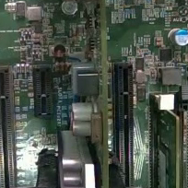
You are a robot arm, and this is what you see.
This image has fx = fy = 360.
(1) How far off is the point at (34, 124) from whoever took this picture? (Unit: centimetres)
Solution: 19.2 centimetres
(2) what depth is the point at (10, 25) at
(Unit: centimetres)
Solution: 18.1 centimetres
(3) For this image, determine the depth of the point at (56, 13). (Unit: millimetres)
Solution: 183 millimetres
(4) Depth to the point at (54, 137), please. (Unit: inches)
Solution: 7.7 inches
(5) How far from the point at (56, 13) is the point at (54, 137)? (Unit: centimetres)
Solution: 6.5 centimetres
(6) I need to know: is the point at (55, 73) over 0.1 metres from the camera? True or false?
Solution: true
